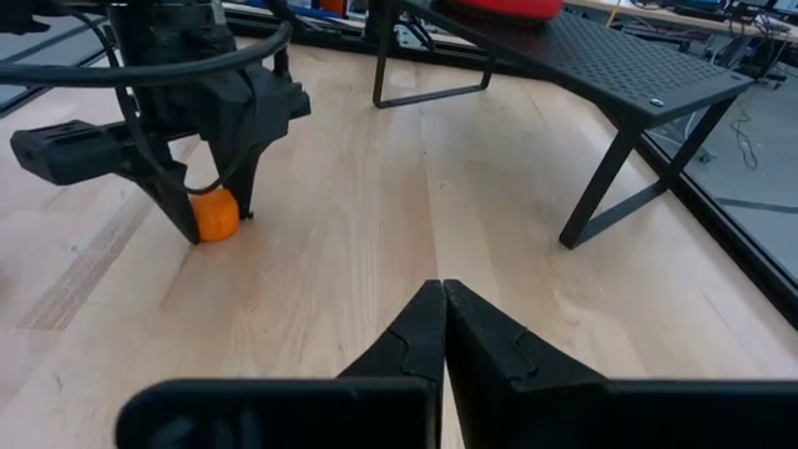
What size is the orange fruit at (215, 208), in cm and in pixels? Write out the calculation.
Real size ≈ 3.6 cm
Edges: (211, 192), (223, 238)
Size in the image = √((223 − 211)² + (238 − 192)²) = 48 px
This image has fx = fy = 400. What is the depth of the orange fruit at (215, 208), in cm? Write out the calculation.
Depth = focal length × real size ÷ size in the image = 400 × 3.6 ÷ 48 = 30.0 cm
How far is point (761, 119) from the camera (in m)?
3.377
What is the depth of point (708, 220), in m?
0.424
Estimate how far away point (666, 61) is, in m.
0.386
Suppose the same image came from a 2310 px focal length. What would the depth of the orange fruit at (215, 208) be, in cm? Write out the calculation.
Depth = focal length × real size ÷ size in the image = 2310 × 3.6 ÷ 48 = 173.2 cm
